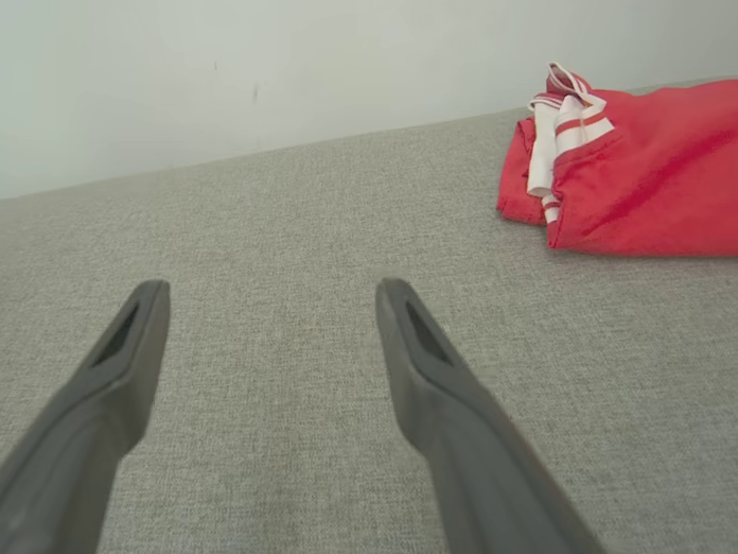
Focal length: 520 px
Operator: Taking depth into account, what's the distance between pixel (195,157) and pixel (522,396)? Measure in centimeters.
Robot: 45 centimeters
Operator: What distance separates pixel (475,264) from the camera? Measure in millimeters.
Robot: 239 millimeters
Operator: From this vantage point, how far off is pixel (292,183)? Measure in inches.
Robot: 13 inches
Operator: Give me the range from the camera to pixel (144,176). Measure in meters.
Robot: 0.38 meters
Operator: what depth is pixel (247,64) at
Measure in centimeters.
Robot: 47 centimeters
